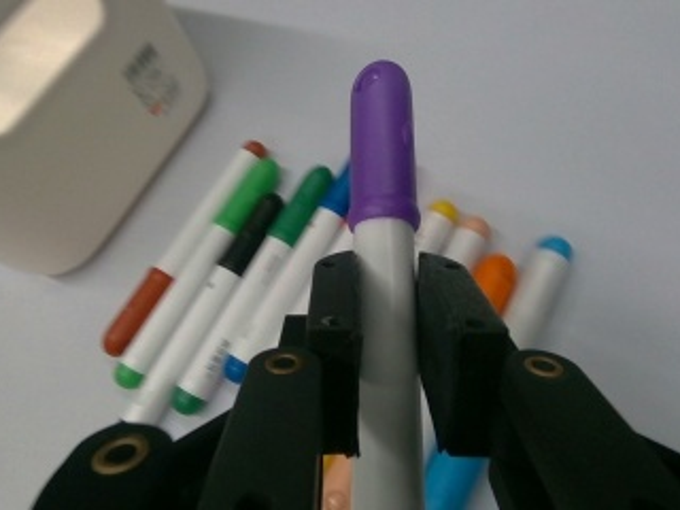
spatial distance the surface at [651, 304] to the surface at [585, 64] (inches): 5.1
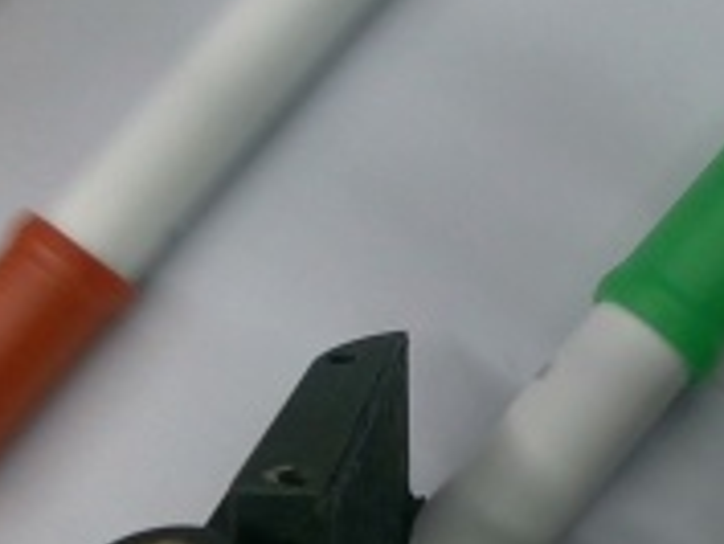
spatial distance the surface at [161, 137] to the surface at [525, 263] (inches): 2.0
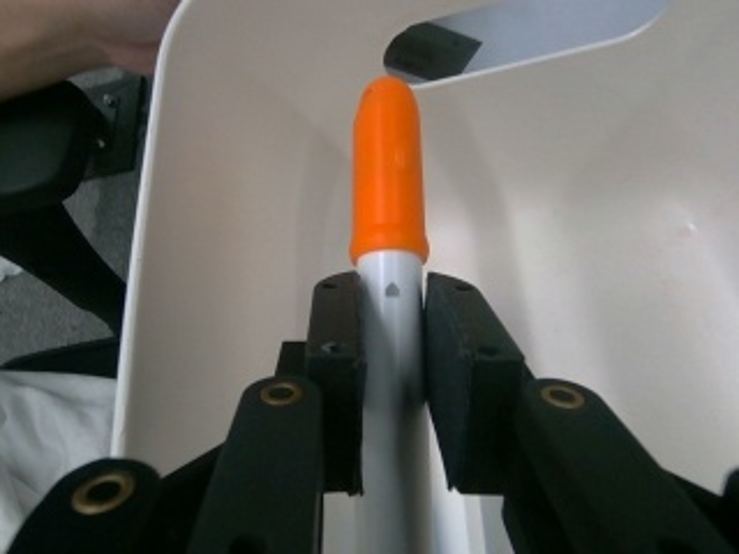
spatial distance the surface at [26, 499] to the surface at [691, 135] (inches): 15.1
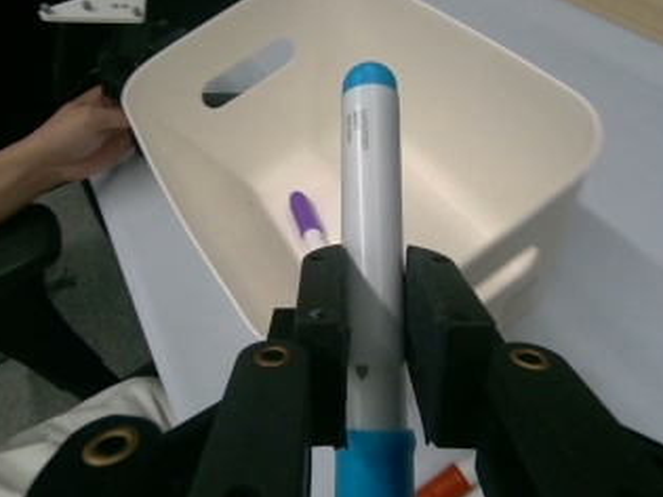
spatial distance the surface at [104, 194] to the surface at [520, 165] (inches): 15.8
